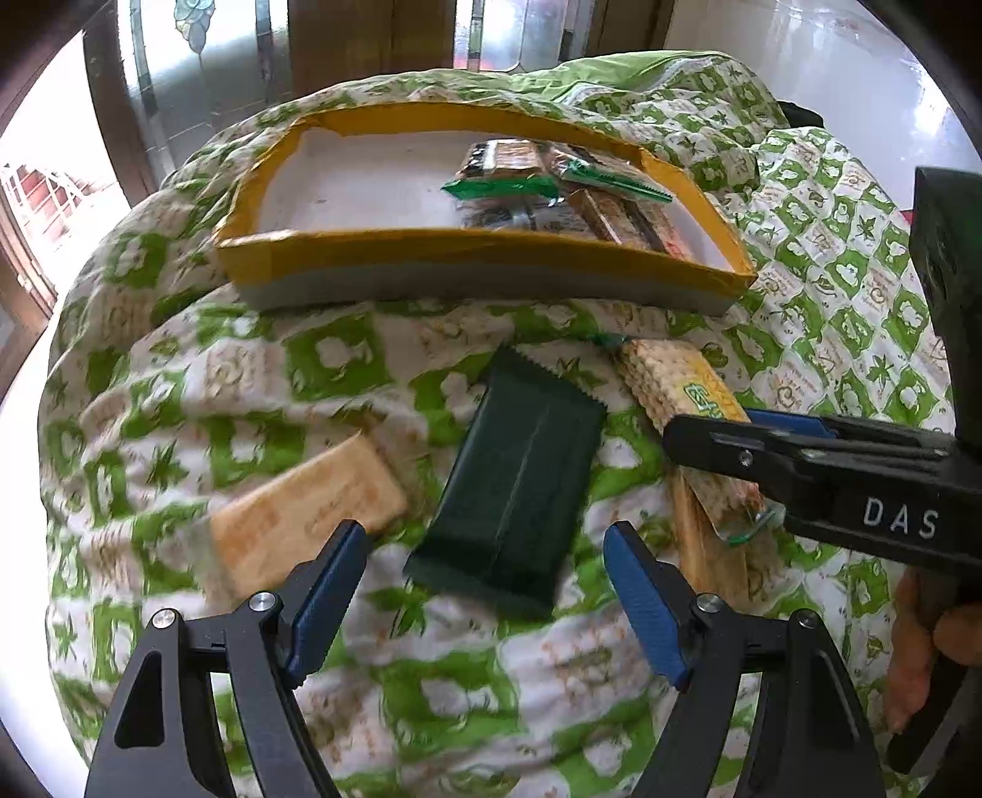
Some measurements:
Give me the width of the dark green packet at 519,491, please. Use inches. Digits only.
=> 1.9
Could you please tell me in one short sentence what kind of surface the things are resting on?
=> They are resting on a rumpled green and white patterned cloth.
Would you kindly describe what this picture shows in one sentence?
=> A black gripper with blue pads is held over several wrapped, snack-like bars, with a yellow-rimmed box holding more packets behind them.
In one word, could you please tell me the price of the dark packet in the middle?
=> Unknown
